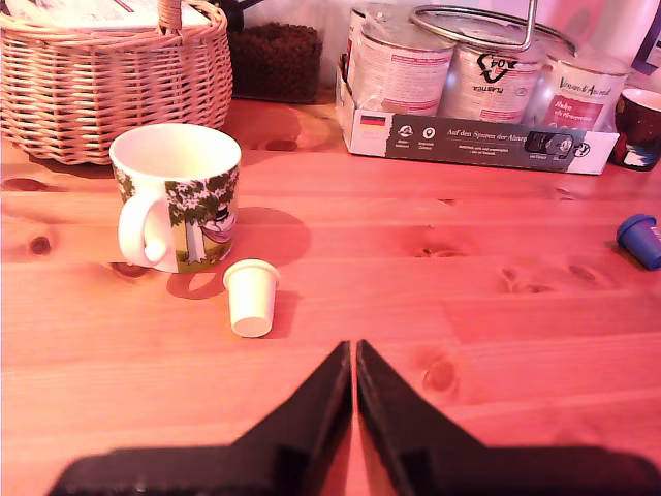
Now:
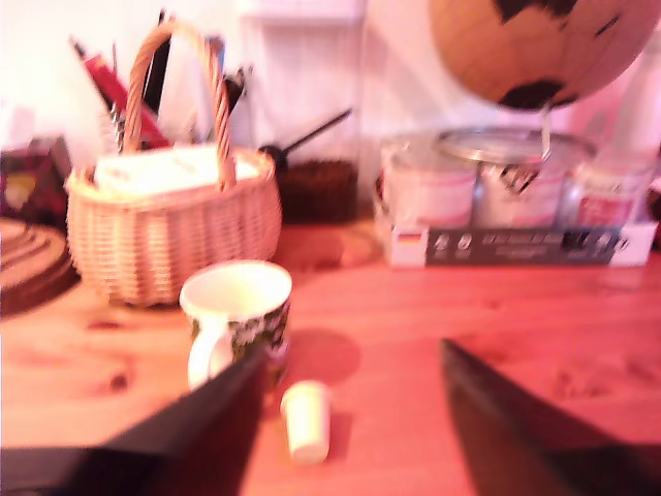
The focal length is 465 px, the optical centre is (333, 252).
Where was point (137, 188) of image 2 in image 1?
[59, 19]
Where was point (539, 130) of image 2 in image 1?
[523, 17]
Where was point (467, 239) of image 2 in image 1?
[432, 129]
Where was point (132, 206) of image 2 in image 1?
[52, 37]
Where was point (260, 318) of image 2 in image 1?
[204, 182]
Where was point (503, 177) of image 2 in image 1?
[479, 63]
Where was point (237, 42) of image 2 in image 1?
out of view
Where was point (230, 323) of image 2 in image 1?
[169, 184]
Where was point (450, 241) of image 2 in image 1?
[415, 129]
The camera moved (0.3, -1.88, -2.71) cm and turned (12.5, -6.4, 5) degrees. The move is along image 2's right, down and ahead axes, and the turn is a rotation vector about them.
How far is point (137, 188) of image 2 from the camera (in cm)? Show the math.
In image 1: (59, 19)
Lens distortion: small
Without the rotation = (59, 19) rotated by (-12.5, 6.4, -5) degrees = (129, 163)
Disparity in y = 163 − 188 = -25 px
Pixels from centre = 163 − 252 = -89 px
Depth = (focal length × move down − pixels from centre × move ahead) / disparity = (465 × (-1.88) − (-89) × (-2.71)) / (-25) = (-874.2 − 241.19) / (-25) = -1115.39 / (-25) = 44.6 cm
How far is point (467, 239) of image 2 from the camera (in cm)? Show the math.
In image 1: (432, 129)
Lens distortion: small
Without the rotation = (432, 129) rotated by (-12.5, 6.4, -5) degrees = (477, 221)
Disparity in y = 221 − 239 = -18 px
Pixels from centre = 221 − 252 = -31 px
Depth = (focal length × move down − pixels from centre × move ahead) / disparity = (465 × (-1.88) − (-31) × (-2.71)) / (-18) = (-874.2 − 84.01) / (-18) = -958.21 / (-18) = 53.2 cm
